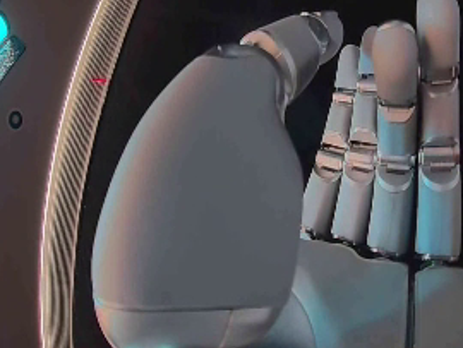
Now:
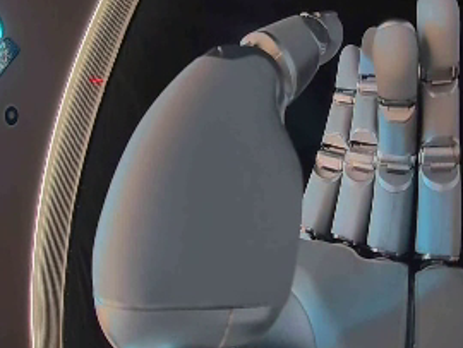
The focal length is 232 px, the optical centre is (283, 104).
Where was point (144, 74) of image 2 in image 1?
[147, 71]
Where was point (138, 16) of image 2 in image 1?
[138, 14]
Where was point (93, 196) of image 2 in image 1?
[99, 195]
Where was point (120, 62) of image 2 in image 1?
[122, 61]
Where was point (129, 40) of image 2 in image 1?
[130, 38]
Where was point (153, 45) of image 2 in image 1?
[155, 42]
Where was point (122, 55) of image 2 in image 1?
[124, 54]
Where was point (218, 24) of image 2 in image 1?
[220, 17]
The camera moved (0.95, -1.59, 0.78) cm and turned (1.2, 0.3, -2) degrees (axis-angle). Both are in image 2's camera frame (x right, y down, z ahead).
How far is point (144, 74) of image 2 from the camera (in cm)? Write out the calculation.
In image 1: (147, 71)
Lens distortion: too large to triangulate
Depth by eye ≈ 106.9 cm
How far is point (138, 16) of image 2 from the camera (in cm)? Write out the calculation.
In image 1: (138, 14)
Lens distortion: too large to triangulate
Depth by eye ≈ 127.9 cm
